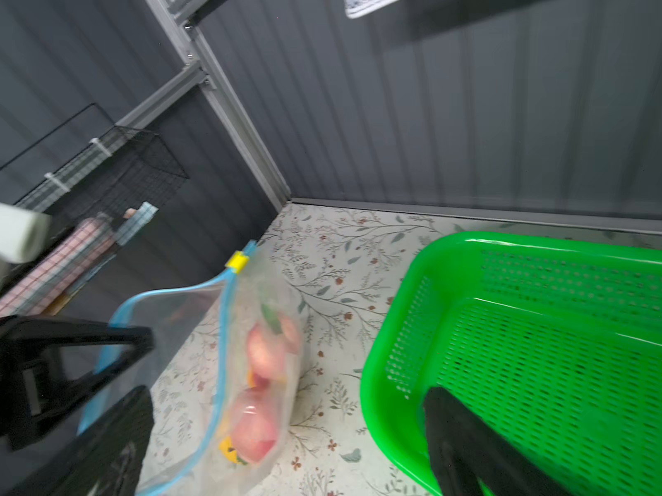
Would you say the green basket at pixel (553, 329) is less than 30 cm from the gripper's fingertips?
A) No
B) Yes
A
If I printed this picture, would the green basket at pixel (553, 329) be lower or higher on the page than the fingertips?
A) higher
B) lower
A
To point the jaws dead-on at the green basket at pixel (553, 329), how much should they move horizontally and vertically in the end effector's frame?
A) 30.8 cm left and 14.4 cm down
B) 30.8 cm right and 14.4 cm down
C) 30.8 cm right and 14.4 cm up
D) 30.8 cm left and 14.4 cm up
B
